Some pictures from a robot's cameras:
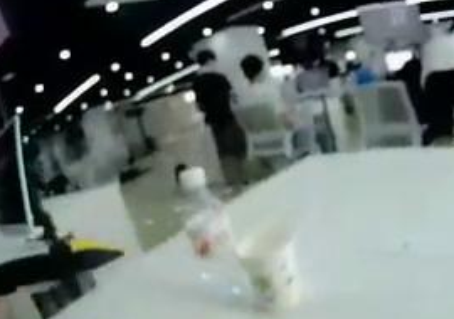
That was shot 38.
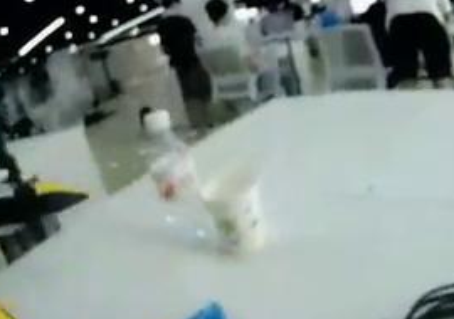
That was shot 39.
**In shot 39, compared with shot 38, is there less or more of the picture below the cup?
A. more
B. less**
A

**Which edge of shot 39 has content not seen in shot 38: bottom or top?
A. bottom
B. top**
A

